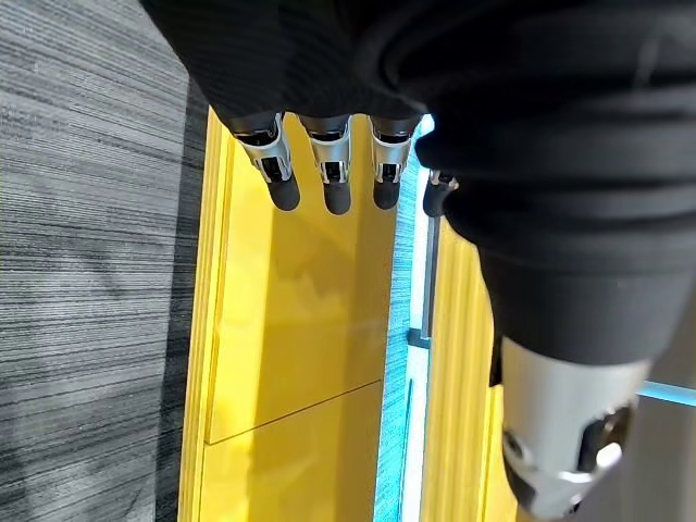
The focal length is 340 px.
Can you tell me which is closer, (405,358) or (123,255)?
(123,255)

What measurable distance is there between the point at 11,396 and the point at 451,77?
557 millimetres

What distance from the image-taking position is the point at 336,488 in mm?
602

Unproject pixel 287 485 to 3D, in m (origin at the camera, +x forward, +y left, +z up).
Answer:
(0.505, 0.100, -0.303)

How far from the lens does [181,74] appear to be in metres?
0.531

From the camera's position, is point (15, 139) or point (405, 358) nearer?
point (15, 139)

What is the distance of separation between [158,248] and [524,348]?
0.560 metres

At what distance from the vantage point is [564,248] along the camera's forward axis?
5.1 centimetres

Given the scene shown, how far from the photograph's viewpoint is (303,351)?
1.696 feet

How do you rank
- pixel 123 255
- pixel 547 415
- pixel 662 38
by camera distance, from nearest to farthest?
pixel 662 38 < pixel 547 415 < pixel 123 255

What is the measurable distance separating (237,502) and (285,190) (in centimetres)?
44.0

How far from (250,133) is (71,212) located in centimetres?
44.8

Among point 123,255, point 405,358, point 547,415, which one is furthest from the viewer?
point 405,358

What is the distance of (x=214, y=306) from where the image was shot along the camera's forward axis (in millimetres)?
396

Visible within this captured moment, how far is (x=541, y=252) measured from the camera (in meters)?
0.054

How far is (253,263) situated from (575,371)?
1.361 feet

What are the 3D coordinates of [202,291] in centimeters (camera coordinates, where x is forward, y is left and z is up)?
(40.3, 18.1, -1.4)

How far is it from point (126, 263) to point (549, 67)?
55.8 cm

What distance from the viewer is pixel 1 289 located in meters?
0.382

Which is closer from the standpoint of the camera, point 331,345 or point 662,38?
point 662,38

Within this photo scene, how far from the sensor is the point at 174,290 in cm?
53.4

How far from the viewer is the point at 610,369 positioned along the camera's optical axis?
5.9 cm

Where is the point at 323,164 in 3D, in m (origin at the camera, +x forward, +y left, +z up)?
(0.161, 0.015, 0.055)
